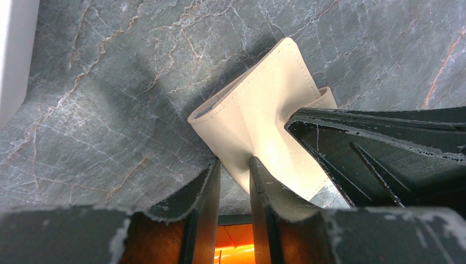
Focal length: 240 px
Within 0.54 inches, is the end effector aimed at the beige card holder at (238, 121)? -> Nope
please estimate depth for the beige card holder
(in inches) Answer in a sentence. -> In camera coordinates, the beige card holder has a depth of 5 inches.
